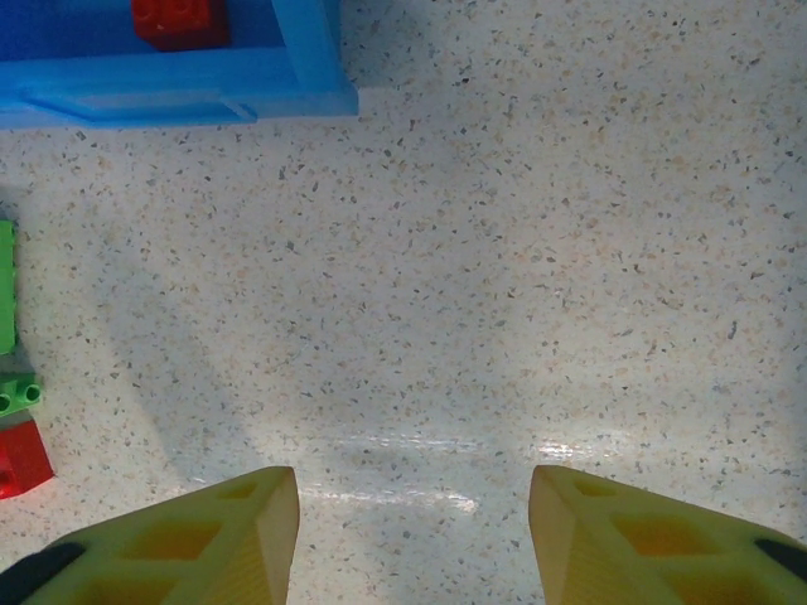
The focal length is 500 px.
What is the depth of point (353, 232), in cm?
21.7
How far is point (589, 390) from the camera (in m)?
0.213
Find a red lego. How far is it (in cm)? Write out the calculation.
Pixel: (169, 24)
Edges: (135, 25), (227, 25)
Size in the image = 227 - 135 = 92 px
Actual size ~ 3.5 cm
Distance from the camera = focal length * actual size / size in the image = 500 * 3.5 / 92 = 19.0 cm
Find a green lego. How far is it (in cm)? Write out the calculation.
Pixel: (20, 391)
Edges: (20, 373), (20, 410)
Size in the image = 410 - 373 = 37 px
Actual size ~ 1.7 cm
Distance from the camera = focal length * actual size / size in the image = 500 * 1.7 / 37 = 23.0 cm
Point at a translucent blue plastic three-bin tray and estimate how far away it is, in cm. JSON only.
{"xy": [77, 66], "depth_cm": 16.5}
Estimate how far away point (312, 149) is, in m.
0.214
